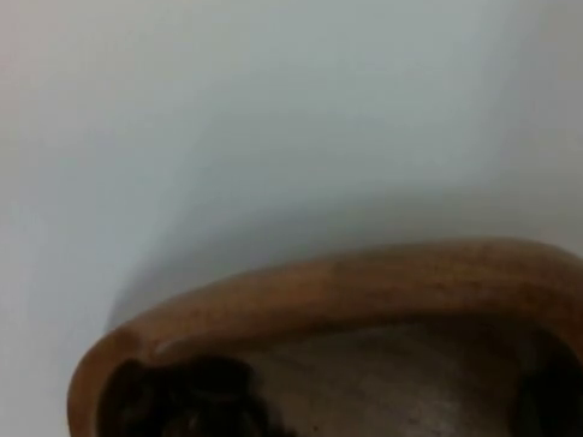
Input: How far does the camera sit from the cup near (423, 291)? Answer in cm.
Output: 10.6 centimeters
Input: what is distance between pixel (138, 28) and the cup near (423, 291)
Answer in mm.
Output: 74 millimeters
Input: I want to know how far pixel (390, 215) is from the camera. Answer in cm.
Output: 13.3 centimeters
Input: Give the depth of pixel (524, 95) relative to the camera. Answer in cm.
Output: 12.9 centimeters
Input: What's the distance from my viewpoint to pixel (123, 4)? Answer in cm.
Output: 14.0 centimeters
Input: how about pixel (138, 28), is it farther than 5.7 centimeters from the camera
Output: yes
